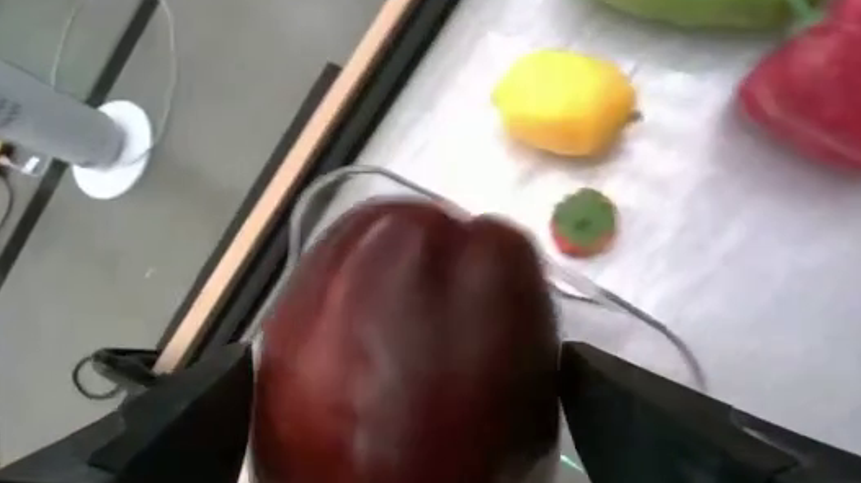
If x increases rightward in the image, is the image x of the red pepper seen at (807, 92) minus the image x of the red fruit seen at (405, 429) positive or negative?
positive
To find the red fruit seen at (405, 429) in the image after spotting the red pepper seen at (807, 92), should I look right or left?
left
Trimming the image upward from its lower edge, which of the red fruit seen at (405, 429) or the red pepper seen at (807, 92) is the last to be trimmed off?
the red pepper
Once the picture is rotated 180 degrees, which would have the smaller top-origin y pixel value, the red fruit seen at (405, 429) or the red pepper seen at (807, 92)?
the red fruit
